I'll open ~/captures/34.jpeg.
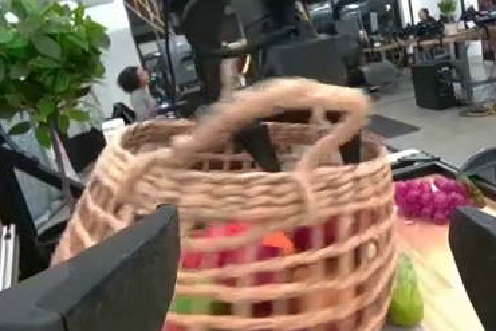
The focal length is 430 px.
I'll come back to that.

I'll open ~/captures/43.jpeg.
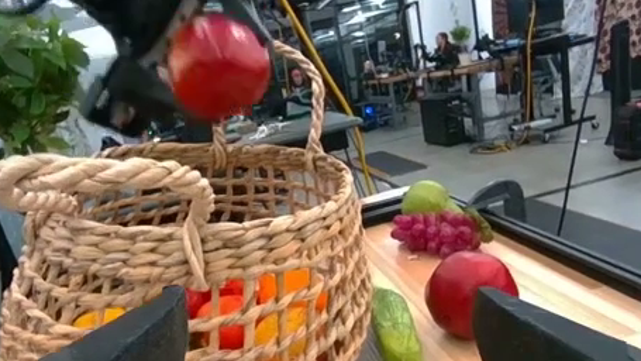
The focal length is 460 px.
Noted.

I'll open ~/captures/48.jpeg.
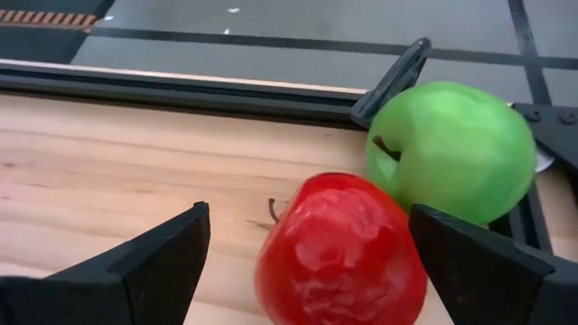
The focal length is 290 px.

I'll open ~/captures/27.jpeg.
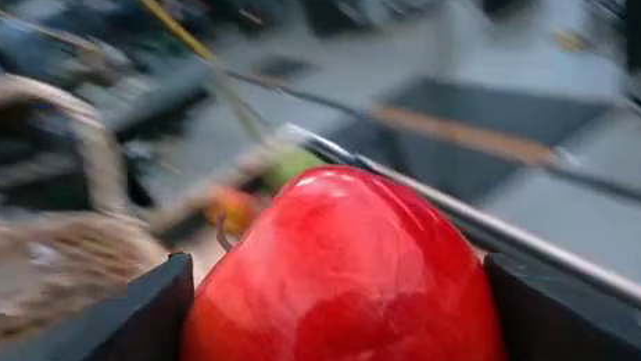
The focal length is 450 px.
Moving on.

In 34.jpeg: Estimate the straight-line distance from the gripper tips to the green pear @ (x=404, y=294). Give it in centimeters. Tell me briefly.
Approximately 33.7 cm.
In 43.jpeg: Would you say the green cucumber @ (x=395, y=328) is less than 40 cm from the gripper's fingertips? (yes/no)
yes
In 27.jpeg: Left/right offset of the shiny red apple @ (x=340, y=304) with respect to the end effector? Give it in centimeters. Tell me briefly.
Approximately 0.4 cm left.
